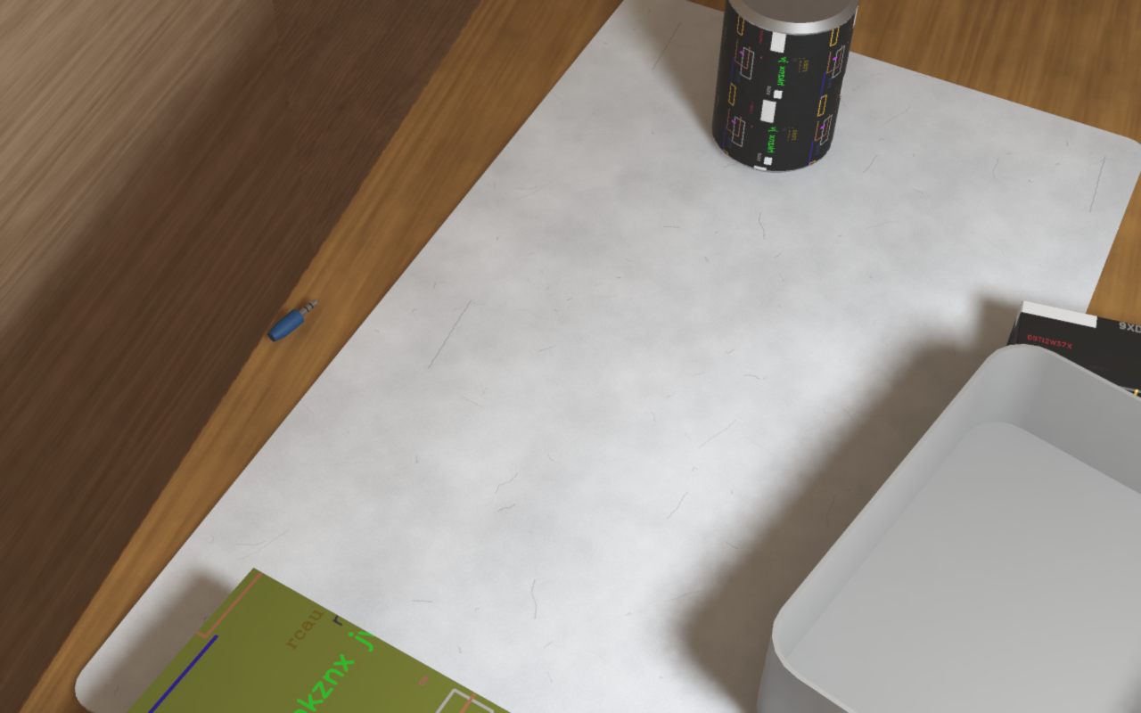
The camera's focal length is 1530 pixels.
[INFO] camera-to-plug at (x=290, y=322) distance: 32.5 in
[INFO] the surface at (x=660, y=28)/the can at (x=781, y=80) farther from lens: the surface at (x=660, y=28)
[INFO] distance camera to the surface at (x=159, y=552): 29.1 in
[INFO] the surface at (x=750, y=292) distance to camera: 33.6 in
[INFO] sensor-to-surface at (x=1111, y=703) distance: 27.0 in
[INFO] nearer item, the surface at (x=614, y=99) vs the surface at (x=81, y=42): the surface at (x=614, y=99)
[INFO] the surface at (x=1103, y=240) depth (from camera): 34.8 in
